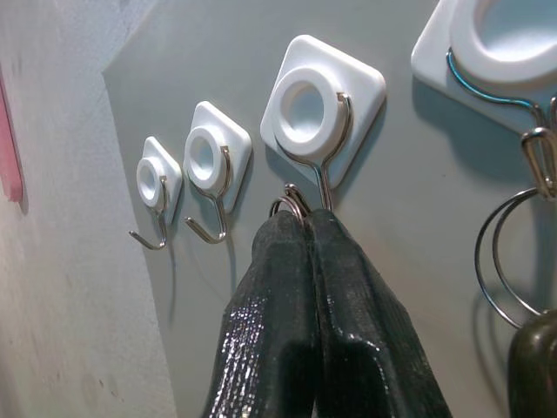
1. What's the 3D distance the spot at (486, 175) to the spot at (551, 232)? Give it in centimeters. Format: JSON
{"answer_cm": 1.9}
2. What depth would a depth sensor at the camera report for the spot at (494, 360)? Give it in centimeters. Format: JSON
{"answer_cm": 9.1}
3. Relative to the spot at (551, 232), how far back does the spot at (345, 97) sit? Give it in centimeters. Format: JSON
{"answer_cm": 2.8}
